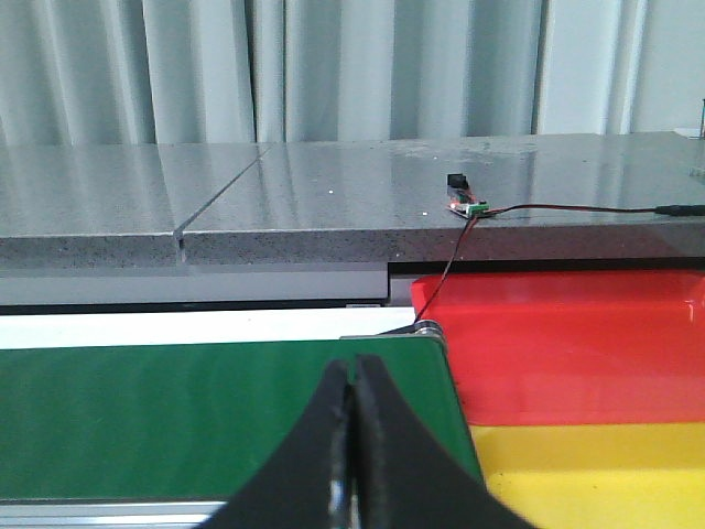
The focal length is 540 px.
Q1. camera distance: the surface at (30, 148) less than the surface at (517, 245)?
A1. no

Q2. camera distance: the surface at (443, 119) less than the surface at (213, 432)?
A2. no

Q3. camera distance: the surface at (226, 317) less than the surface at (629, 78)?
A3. yes

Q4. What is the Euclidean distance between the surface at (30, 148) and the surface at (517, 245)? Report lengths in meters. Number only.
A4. 1.101

